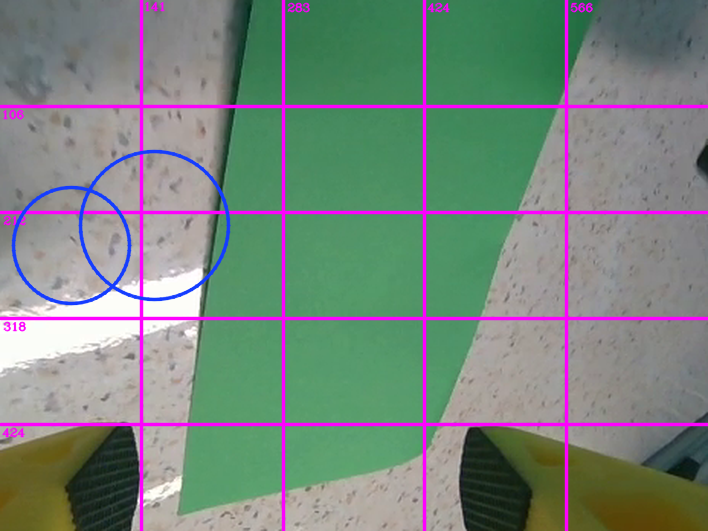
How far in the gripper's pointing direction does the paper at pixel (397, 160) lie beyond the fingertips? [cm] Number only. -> 9.0
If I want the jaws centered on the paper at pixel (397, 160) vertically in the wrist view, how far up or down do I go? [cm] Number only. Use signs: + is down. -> -1.6
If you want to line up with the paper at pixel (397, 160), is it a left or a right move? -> right
